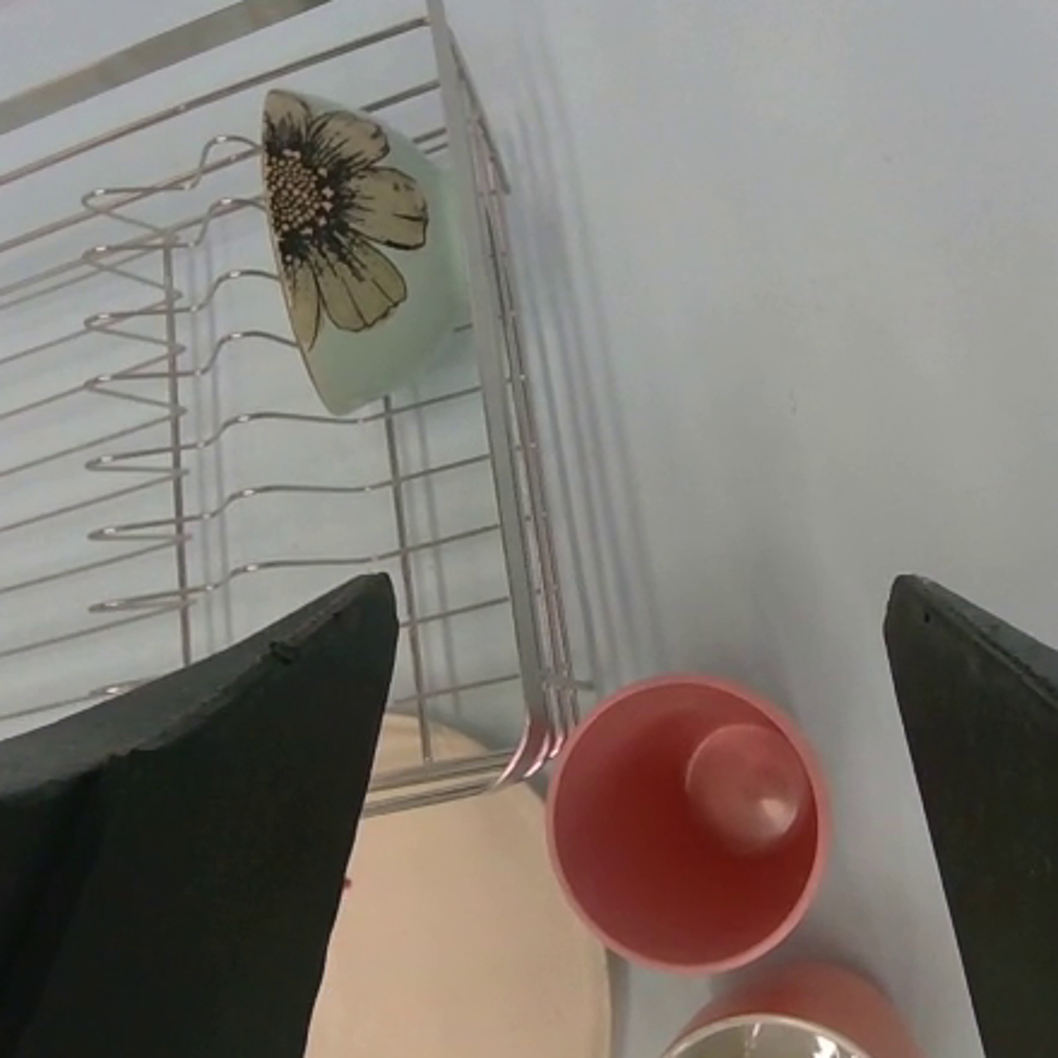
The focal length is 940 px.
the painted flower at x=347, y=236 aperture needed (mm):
52
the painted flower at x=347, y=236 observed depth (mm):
307
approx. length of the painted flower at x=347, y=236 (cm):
7.4
